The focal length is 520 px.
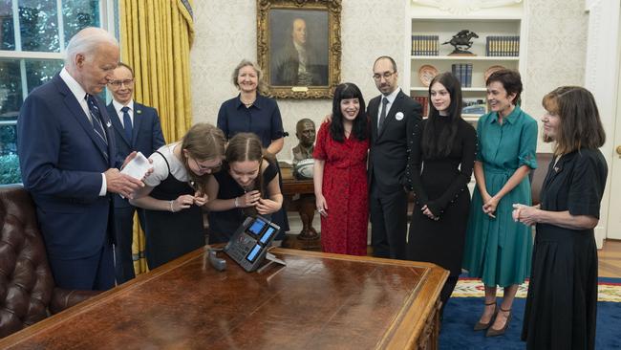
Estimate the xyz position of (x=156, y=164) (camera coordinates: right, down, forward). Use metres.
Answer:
(-0.69, -0.05, 2.32)

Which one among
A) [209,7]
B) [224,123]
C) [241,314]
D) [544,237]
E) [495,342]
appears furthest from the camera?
[209,7]

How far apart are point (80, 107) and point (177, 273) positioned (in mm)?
782

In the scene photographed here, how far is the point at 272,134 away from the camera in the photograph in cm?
372

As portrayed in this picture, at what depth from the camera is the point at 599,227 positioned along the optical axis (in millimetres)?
5090

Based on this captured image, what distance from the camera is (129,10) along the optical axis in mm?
4199

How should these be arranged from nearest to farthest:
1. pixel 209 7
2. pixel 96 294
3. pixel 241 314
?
pixel 241 314
pixel 96 294
pixel 209 7

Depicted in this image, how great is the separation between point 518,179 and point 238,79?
190 cm

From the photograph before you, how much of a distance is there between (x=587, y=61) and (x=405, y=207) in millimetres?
3031

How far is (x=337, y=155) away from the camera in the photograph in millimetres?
3264

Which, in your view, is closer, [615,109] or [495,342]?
[495,342]

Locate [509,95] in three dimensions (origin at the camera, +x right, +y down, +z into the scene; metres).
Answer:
(1.11, -0.44, 2.89)

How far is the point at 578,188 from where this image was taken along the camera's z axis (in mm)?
2166

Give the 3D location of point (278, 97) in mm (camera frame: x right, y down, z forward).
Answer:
(-306, -744, 4980)

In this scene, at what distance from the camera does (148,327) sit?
151 cm

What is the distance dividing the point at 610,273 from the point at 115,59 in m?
4.16

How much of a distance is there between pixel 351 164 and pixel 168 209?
1.27 metres

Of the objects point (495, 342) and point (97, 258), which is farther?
point (495, 342)

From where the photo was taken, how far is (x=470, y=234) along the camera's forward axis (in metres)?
3.11

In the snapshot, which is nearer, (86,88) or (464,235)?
(86,88)

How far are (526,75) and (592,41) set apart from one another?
649mm

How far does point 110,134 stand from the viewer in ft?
7.54

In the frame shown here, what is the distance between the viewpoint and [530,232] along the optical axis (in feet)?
10.0
